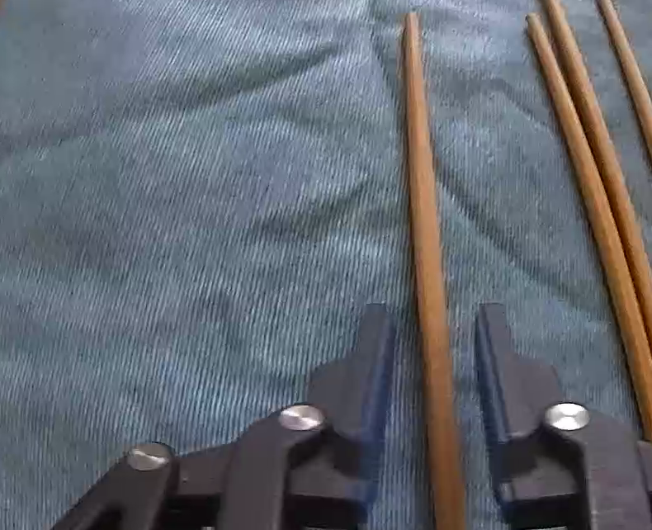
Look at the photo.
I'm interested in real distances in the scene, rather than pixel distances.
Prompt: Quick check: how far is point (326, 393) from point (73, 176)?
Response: About 9.7 centimeters apart.

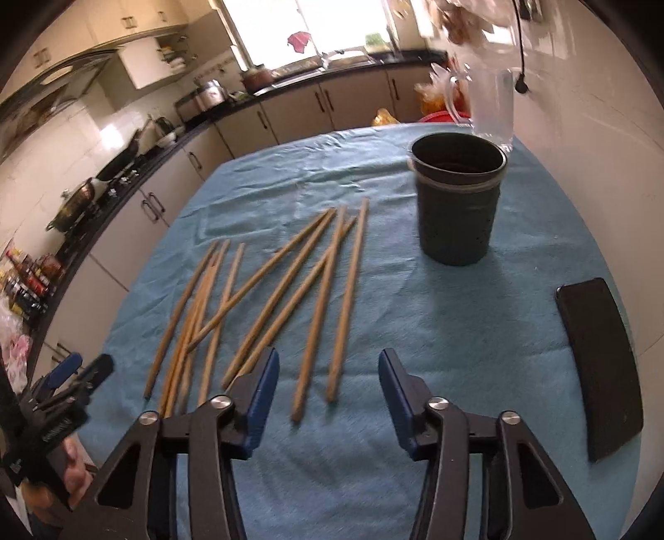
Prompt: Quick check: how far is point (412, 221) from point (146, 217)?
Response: About 115.8 centimeters apart.

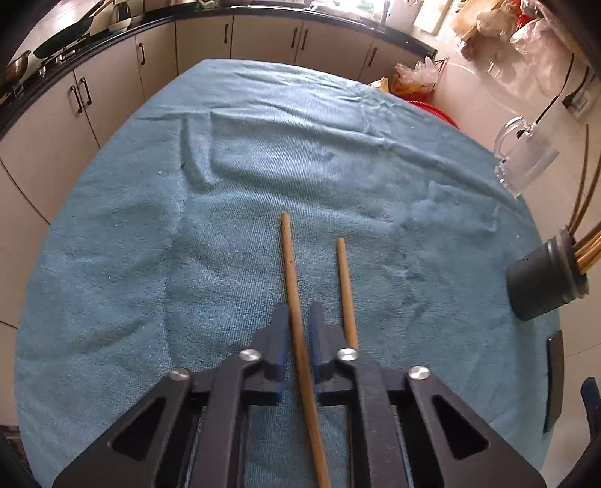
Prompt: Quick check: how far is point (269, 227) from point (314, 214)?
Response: About 3.5 centimeters apart.

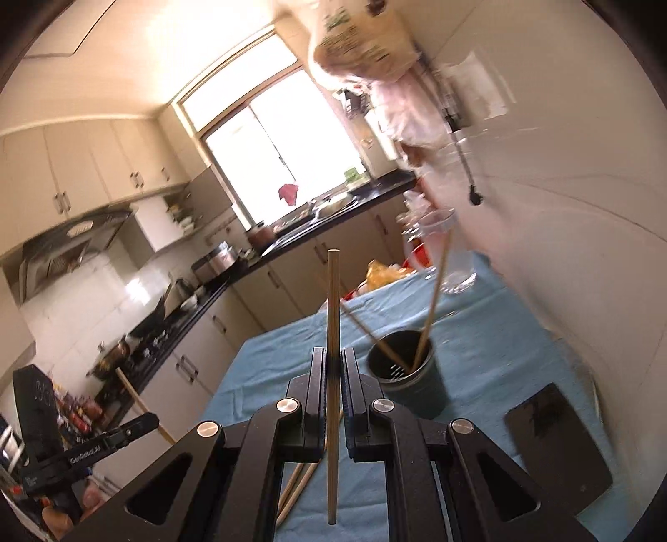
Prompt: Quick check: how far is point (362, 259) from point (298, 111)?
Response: About 134.2 centimeters apart.

